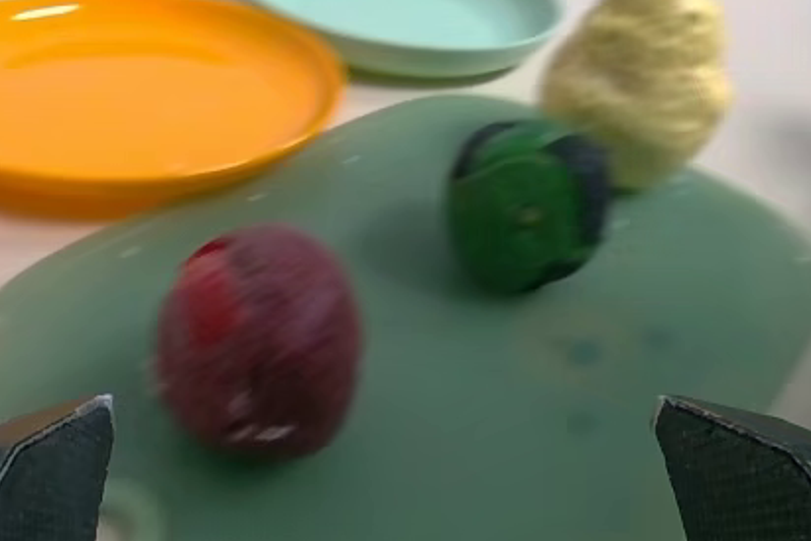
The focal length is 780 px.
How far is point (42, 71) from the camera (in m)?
0.370
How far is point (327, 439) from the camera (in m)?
0.196
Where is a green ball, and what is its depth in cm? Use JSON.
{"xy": [532, 189], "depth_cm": 24.3}
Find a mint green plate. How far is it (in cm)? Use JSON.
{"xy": [457, 2], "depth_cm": 49.9}
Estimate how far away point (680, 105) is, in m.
0.299
